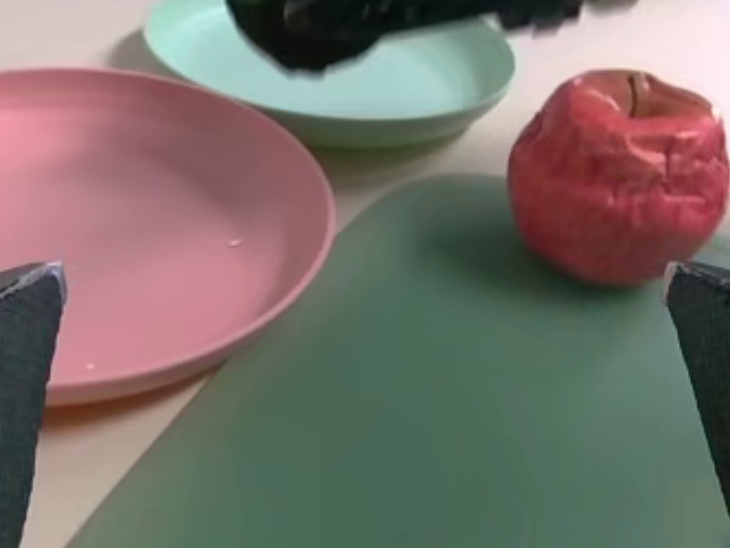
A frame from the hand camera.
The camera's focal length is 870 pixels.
Depth estimate for the spot at pixel (x=365, y=507), please.
A: 23.4 centimetres
B: 35.0 centimetres
C: 10.4 centimetres
D: 15.6 centimetres
Answer: A
I'm trying to tell which is farther from the camera, the spot at pixel (x=617, y=174) or the spot at pixel (x=169, y=49).
A: the spot at pixel (x=169, y=49)
B: the spot at pixel (x=617, y=174)
Answer: A
Estimate depth: the spot at pixel (x=669, y=117).
A: 29.6 centimetres
B: 61.1 centimetres
C: 6.9 centimetres
D: 14.3 centimetres
Answer: A
Please give distance of the spot at pixel (x=669, y=117) from the spot at pixel (x=439, y=408).
A: 25.8 centimetres
B: 12.6 centimetres
Answer: B
How far is the spot at pixel (x=382, y=266) from where the picture was taken?
A: 50.6 centimetres
B: 31.9 centimetres
Answer: B
Along the viewing direction, how far away is the spot at pixel (x=439, y=408)?
A: 12.6 centimetres
B: 26.6 centimetres
Answer: B
How far does the spot at pixel (x=573, y=301) sit from the spot at pixel (x=169, y=49)?
A: 23.7 centimetres
B: 15.1 centimetres
C: 9.6 centimetres
Answer: A
What's the range from the camera to the spot at pixel (x=573, y=301)?
A: 31.9 centimetres
B: 50.1 centimetres
Answer: A
